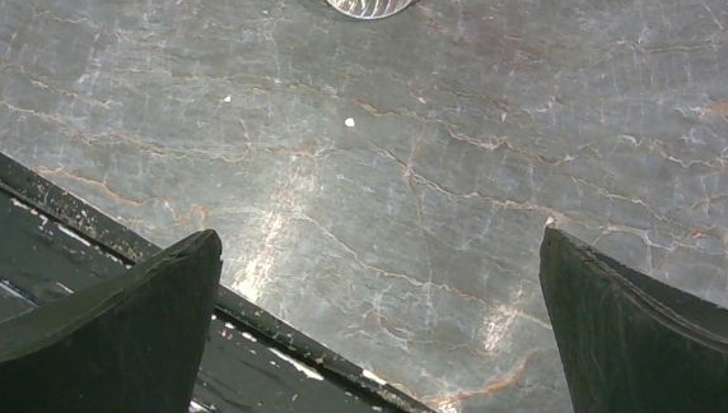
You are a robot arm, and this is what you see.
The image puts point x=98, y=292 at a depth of 10 centimetres.
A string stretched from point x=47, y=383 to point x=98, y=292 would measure 3 centimetres.
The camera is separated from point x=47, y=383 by 8 centimetres.
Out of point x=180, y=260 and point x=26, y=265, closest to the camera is point x=180, y=260.
